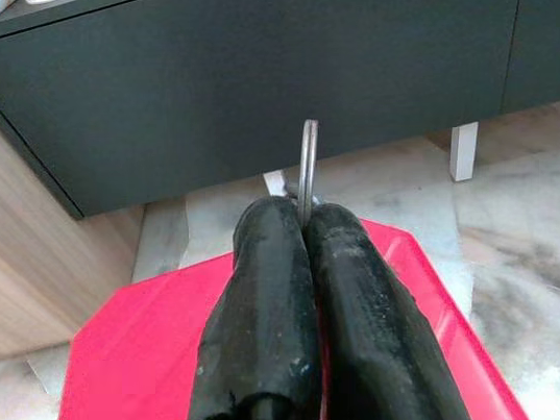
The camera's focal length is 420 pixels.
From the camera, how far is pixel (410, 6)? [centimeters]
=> 58.8
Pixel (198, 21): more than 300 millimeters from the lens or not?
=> Yep.
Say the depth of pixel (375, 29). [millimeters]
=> 604
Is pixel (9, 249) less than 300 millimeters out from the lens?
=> Nope.
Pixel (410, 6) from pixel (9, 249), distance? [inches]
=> 26.9
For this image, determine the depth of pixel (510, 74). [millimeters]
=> 679
